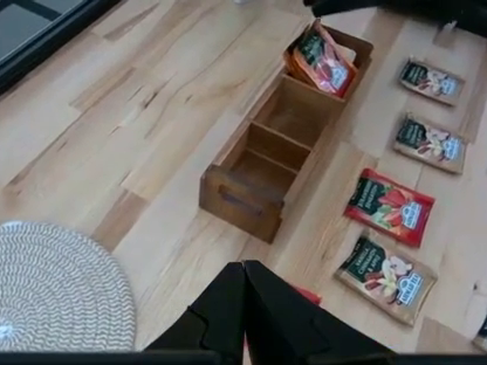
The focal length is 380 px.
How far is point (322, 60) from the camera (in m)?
0.395
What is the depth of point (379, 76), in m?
0.476
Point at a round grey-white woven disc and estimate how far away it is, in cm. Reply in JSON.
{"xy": [22, 290], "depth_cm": 30.9}
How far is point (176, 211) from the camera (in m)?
0.364
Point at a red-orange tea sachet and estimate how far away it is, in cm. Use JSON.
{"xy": [386, 205], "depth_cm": 37.3}
